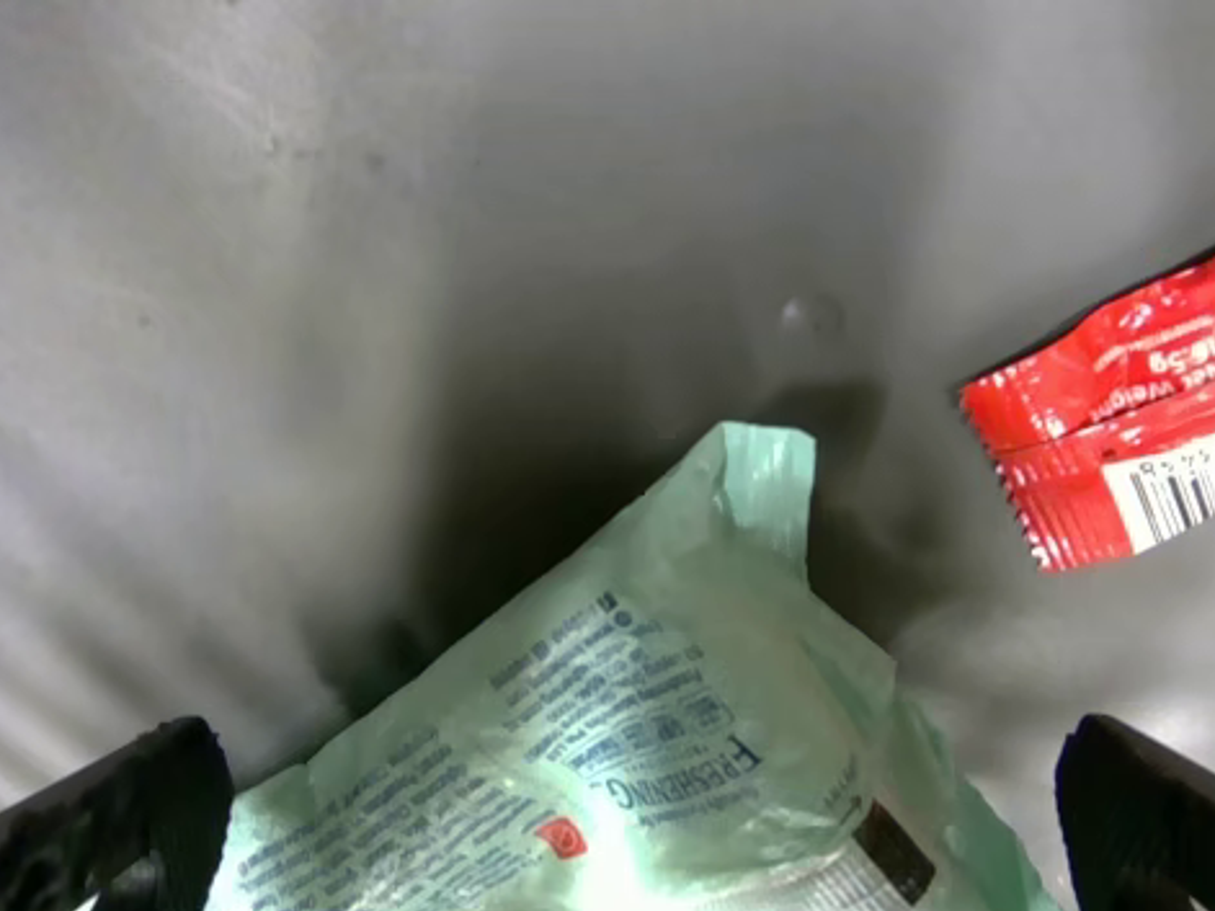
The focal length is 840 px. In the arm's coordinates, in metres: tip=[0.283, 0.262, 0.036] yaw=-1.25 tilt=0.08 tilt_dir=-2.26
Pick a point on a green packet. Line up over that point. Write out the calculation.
Green packet: at (659, 760)
Spot straight below the gripper: (638, 762)
Error right in the picture ≈ 0.002 m
Error up in the picture ≈ 0.007 m
Picture right, in the arm's axes = (cos(yaw), sin(yaw)) = (cos(-1.25), sin(-1.25)) = (0.315, -0.949)
Picture up, in the arm's axes = (-sin(yaw), cos(yaw)) = (0.949, 0.315)
Move = error right × picture right + error up × picture up = 0.002 × (0.315, -0.949) + 0.007 × (0.949, 0.315) = (0.007, 0.000) m
New position = tip + move = (0.283, 0.262) + (0.007, 0.000) = (0.290, 0.262) m
Distance to move = √(0.007² + 0.000²) = 0.007 m
Lined up before the move (within 0.02 m)? 0.007 < 0.02, so yes
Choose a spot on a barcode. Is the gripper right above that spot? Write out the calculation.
Barcode: at (1193, 481)
Spot straight below the gripper: (638, 762)
Error right in the picture ≈ 0.065 m
Error up in the picture ≈ 0.028 m
Picture right, in the arm's axes = (cos(yaw), sin(yaw)) = (cos(-1.25), sin(-1.25)) = (0.315, -0.949)
Picture up, in the arm's axes = (-sin(yaw), cos(yaw)) = (0.949, 0.315)
Move = error right × picture right + error up × picture up = 0.065 × (0.315, -0.949) + 0.028 × (0.949, 0.315) = (0.047, -0.053) m
New position = tip + move = (0.283, 0.262) + (0.047, -0.053) = (0.330, 0.209) m
Distance to move = √(0.047² + (-0.053)²) = 0.071 m
Lined up (within 0.02 m)? 0.071 ≥ 0.02, so no
